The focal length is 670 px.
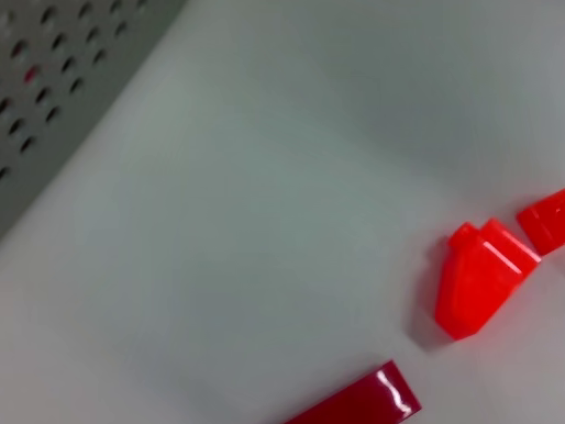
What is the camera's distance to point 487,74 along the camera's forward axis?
0.762 ft

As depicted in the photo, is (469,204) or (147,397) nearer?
(147,397)

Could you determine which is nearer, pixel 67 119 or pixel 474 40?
pixel 67 119

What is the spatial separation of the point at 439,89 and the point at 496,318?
0.08 metres

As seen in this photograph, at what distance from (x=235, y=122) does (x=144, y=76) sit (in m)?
0.03

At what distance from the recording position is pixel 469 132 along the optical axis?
22.5cm

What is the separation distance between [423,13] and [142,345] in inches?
5.75

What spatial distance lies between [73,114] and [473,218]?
126mm

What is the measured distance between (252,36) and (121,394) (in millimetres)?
123

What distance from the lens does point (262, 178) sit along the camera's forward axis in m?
0.21

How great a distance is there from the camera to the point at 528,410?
0.20 m

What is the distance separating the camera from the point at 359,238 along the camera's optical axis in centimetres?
21.0

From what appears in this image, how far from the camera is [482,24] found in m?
0.24

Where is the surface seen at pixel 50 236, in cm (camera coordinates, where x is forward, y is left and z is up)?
(20.0, 7.0, -0.7)

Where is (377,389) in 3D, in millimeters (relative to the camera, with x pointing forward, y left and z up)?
(186, -26, -49)

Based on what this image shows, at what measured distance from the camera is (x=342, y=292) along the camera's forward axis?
20.5 cm

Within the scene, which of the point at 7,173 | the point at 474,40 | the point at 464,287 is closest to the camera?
the point at 7,173

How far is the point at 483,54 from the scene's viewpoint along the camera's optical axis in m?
0.23

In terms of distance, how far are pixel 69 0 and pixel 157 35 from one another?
0.06 meters

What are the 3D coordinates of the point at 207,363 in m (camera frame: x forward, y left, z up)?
(0.194, 0.022, -0.044)

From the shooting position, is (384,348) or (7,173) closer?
(7,173)

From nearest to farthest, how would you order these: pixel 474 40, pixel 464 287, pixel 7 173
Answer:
1. pixel 7 173
2. pixel 464 287
3. pixel 474 40

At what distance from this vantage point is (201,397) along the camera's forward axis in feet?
0.63
